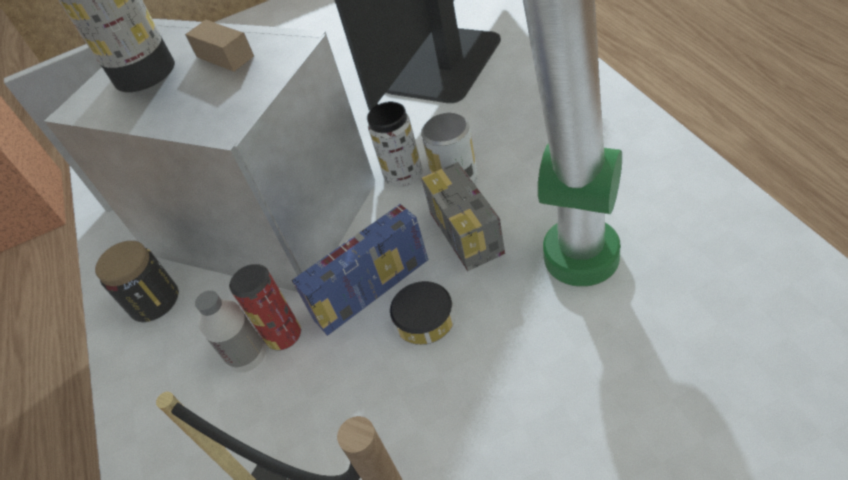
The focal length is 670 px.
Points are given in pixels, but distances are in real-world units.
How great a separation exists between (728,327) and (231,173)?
636 millimetres

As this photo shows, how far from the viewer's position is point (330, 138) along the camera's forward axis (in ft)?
3.153

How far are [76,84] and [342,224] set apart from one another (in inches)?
18.11

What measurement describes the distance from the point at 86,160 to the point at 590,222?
2.256 feet

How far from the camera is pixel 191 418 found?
0.603 m

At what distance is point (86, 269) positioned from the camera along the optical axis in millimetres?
1108

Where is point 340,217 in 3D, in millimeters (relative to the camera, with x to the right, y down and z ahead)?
(-128, -34, 1028)

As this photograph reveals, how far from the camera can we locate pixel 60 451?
179.8cm

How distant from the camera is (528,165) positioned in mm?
1075

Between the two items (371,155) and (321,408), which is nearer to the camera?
(321,408)

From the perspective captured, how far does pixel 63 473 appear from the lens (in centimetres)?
175.2

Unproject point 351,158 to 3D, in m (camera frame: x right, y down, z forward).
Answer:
(-0.111, -0.125, 1.026)

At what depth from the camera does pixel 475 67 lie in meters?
1.255

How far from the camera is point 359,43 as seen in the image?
102.0 cm

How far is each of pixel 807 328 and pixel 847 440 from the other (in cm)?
14.1

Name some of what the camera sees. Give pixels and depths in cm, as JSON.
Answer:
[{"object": "jar", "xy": [137, 281], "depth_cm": 94.4}, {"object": "box", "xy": [464, 216], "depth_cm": 92.1}]

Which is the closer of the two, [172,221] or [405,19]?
[172,221]

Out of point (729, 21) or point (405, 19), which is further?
point (729, 21)
